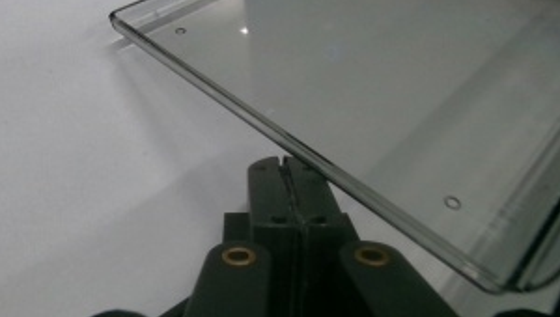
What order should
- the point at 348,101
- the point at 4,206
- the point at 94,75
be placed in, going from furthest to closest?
the point at 348,101 > the point at 94,75 > the point at 4,206

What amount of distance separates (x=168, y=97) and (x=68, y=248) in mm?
53

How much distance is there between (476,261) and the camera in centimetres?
11.6

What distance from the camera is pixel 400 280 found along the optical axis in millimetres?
63

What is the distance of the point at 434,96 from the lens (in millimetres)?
155

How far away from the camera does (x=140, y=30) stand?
0.13m

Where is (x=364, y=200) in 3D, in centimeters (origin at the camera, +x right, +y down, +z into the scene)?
(2.3, 1.2, 11.5)

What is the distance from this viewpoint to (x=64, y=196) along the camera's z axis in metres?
0.10

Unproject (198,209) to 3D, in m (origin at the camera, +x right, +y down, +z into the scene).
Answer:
(-0.022, 0.014, 0.108)

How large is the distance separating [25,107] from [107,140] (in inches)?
0.99

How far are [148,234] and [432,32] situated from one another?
140mm

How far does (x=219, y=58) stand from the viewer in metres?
0.14

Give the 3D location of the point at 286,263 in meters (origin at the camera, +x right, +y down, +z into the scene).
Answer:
(0.001, 0.019, 0.074)

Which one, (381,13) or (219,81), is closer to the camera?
(219,81)

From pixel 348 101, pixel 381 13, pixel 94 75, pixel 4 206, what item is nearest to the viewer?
pixel 4 206

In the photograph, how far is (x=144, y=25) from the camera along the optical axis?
0.440ft

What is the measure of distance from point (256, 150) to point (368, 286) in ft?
0.22

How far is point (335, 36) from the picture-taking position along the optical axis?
0.16 meters

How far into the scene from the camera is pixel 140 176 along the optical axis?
108 millimetres

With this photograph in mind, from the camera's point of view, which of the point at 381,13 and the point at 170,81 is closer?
the point at 170,81

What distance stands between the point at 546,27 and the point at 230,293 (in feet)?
0.68

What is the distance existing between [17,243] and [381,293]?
0.08 metres

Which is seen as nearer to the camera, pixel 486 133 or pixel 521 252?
pixel 521 252
